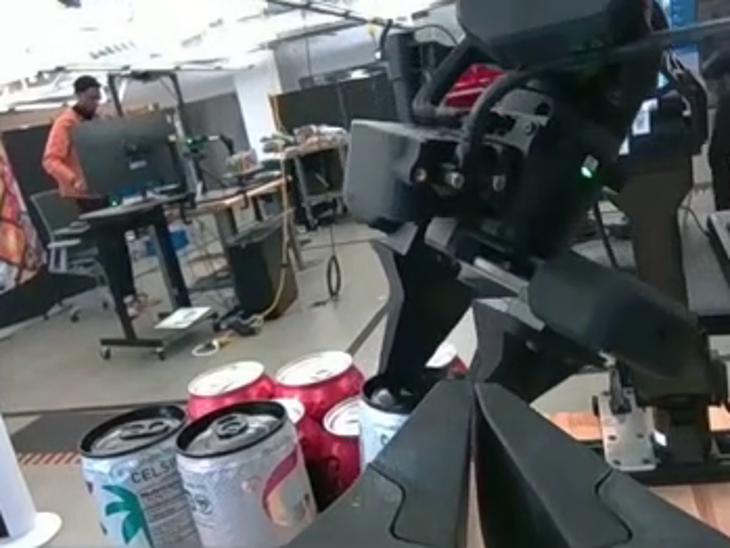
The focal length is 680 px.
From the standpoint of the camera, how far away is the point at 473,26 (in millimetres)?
223

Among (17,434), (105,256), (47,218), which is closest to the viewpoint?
(17,434)

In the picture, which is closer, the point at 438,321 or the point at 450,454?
the point at 450,454

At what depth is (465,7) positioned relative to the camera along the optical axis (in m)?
0.223

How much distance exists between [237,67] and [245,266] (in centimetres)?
193.4

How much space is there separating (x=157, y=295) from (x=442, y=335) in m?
4.976

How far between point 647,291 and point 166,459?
232 mm

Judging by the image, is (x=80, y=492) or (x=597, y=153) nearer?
(x=597, y=153)

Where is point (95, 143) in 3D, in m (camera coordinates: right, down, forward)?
(-1.502, -0.729, 3.898)

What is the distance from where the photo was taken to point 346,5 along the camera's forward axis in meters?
5.376

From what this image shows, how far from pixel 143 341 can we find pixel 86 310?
4.801ft

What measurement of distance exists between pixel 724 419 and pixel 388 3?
5183mm

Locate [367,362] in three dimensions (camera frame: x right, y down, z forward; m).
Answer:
(0.015, 0.461, 3.508)

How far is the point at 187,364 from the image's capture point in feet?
13.018

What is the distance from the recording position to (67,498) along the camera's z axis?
271.7 centimetres

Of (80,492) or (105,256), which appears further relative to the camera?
(105,256)

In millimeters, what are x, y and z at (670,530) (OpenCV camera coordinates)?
(27, 23, 58)

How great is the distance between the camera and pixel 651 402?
691mm

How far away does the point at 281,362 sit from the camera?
3699mm

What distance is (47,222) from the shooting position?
512.5 cm

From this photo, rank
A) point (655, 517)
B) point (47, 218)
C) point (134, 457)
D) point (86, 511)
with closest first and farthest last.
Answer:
point (655, 517), point (134, 457), point (86, 511), point (47, 218)

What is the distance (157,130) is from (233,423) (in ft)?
13.435

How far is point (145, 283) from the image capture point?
5.074 m
